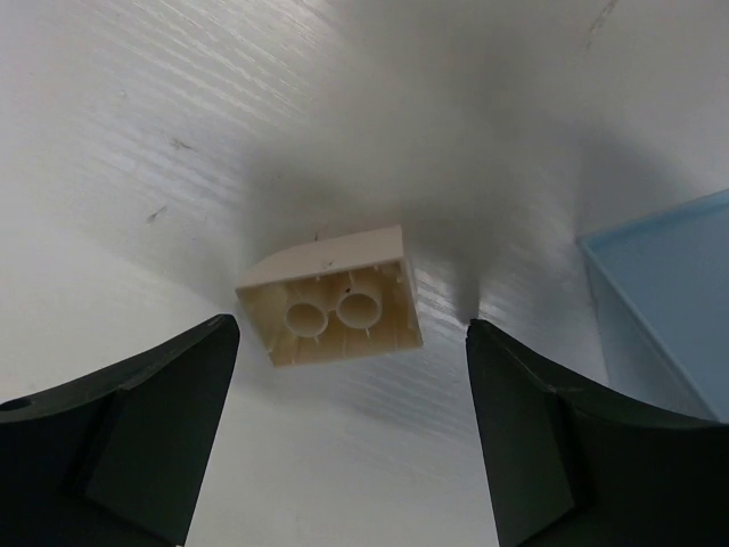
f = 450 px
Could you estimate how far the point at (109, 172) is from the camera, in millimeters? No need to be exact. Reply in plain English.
By my estimate, the point at (109, 172) is 129 millimeters from the camera.

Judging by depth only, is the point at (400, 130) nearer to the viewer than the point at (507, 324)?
Yep.

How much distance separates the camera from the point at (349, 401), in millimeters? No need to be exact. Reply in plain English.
The distance from the camera to the point at (349, 401) comes out to 175 millimeters.

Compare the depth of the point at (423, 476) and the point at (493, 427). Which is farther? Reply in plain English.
Out of the point at (423, 476) and the point at (493, 427), the one further from the camera is the point at (423, 476).

